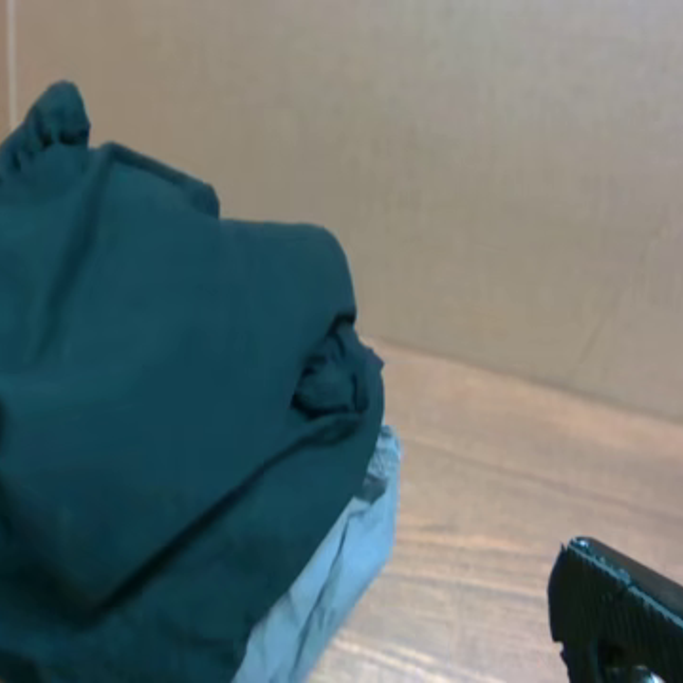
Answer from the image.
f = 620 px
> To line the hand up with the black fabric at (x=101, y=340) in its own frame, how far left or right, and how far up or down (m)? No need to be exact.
Left: 0.07 metres, down: 0.04 metres.
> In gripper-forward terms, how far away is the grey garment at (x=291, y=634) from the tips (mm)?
139 millimetres.
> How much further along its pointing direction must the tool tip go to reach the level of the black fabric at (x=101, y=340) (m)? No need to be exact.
0.16 metres.
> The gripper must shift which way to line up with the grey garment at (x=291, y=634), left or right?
Right.
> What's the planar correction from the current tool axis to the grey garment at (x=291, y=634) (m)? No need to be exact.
Right: 0.01 metres, down: 0.19 metres.
